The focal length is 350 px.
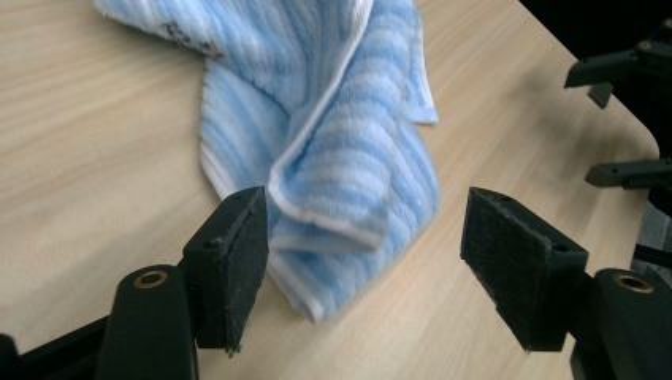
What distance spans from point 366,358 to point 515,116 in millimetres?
226

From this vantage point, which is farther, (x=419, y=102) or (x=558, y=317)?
(x=419, y=102)

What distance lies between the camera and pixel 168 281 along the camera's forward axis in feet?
0.210

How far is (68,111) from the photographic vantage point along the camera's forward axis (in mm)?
152

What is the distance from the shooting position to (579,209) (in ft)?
0.857

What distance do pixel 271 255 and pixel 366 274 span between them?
0.042 meters

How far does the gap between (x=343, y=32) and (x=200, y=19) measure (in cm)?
6.8

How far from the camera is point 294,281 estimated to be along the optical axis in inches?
5.61

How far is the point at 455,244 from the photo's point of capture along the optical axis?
0.203m

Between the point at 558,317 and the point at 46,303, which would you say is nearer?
the point at 558,317

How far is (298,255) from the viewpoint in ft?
0.476

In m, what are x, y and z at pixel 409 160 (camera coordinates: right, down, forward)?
(0.035, -0.014, 0.166)

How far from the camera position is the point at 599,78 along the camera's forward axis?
0.829 ft

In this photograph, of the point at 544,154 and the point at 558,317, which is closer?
the point at 558,317

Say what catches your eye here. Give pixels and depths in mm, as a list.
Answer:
- towel (341,135): 127 mm

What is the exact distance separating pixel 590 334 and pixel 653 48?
0.885ft

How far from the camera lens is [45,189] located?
137 mm

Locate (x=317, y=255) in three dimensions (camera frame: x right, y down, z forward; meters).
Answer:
(-0.008, 0.028, 0.145)
